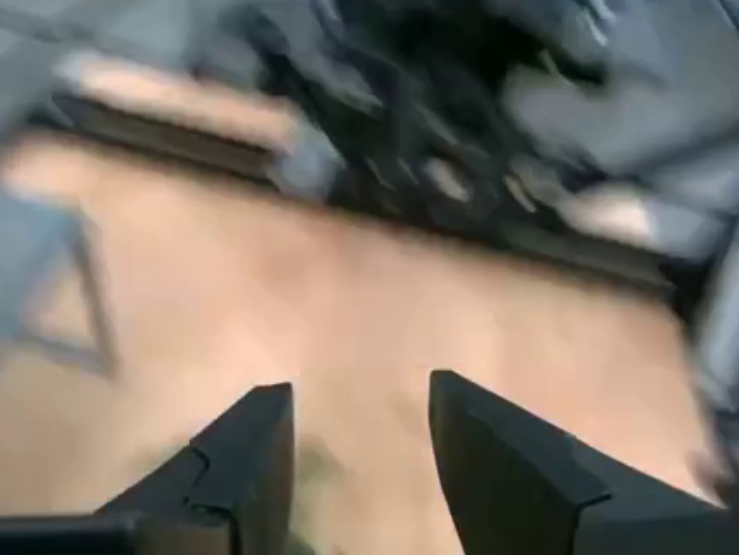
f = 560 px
Prompt: Tell me the distance from the camera to point (302,273). (Unit: centimetres)
Response: 53.2 centimeters or so.

Prompt: Could you tell me how far apart point (302,273) and point (364,438) really are (centimetres)?
Response: ~17.7 centimeters

Prompt: If I drew a straight line from point (322,369) to point (274,243), how long would it be (centimetres)?
Response: I'd say 15.2 centimeters.

Prompt: How far into the scene is point (364,438), counting from the camera (centimetres)?
Response: Roughly 42.4 centimeters from the viewpoint.

Prompt: Find the depth of point (608,266). (Unit: centimetres)
Response: Its depth is about 62.3 centimeters.

Prompt: Okay, point (274,243) versus point (512,530): which one's closer to the camera?
Response: Point (512,530) is closer to the camera.

Prompt: What depth does the camera see point (629,266) at (centimetres)?
Response: Looks like 63.0 centimeters.

